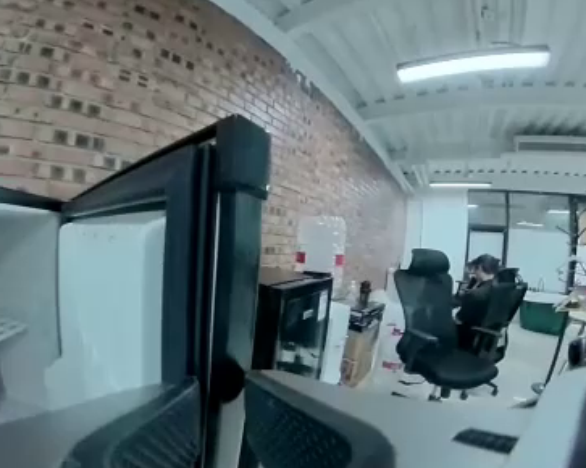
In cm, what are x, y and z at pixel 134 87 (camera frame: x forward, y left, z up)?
(72.8, 56.5, 58.6)

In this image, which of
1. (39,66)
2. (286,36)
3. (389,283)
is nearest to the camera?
(39,66)

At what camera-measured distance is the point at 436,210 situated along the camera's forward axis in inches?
181.04

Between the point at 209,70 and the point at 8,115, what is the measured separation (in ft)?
2.969

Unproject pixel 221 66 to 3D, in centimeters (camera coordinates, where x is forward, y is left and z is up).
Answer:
(110.1, 31.4, 87.7)

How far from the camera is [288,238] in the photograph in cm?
164.5

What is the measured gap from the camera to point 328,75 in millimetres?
2235

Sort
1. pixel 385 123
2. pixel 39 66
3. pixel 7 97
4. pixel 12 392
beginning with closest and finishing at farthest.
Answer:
pixel 12 392 < pixel 7 97 < pixel 39 66 < pixel 385 123

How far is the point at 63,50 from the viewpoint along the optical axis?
0.479m

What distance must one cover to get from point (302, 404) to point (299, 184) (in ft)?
5.638

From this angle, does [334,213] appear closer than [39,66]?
No

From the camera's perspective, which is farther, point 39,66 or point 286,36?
point 286,36

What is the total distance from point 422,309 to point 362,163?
184.0 cm

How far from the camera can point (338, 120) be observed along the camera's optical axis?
235.0cm

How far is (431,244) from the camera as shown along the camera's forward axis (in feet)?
15.071

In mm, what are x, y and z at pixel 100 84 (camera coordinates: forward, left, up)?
(615, 637, 562)

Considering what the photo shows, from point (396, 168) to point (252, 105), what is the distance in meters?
3.699

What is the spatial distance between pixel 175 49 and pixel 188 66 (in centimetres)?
10.2

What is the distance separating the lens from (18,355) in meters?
0.240

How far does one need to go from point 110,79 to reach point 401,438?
1.088 metres

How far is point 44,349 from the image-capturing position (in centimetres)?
26.3

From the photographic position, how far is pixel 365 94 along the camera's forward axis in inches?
110.60

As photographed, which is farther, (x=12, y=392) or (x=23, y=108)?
(x=23, y=108)
